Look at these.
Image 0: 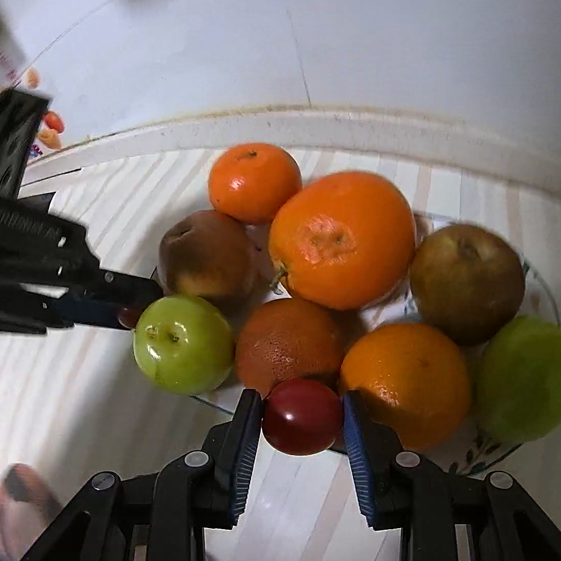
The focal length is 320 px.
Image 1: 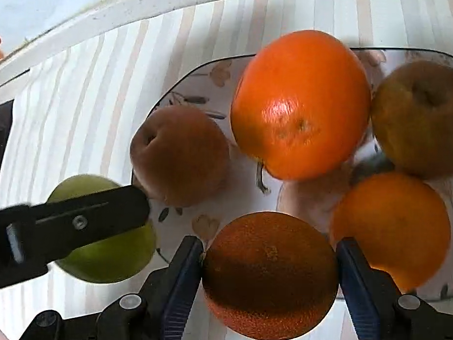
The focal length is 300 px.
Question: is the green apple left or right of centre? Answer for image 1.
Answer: left

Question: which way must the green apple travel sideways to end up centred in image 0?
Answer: right

